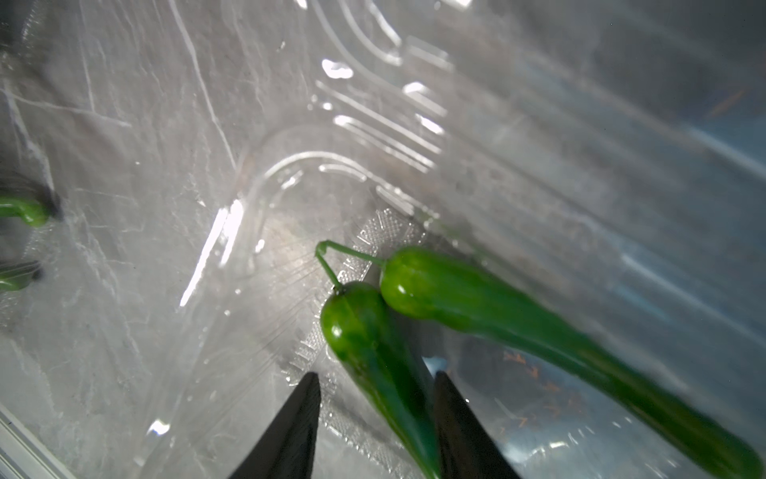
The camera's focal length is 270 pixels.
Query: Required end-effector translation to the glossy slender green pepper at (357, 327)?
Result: Left: 1cm, then up: 2cm, then forward: 0cm.
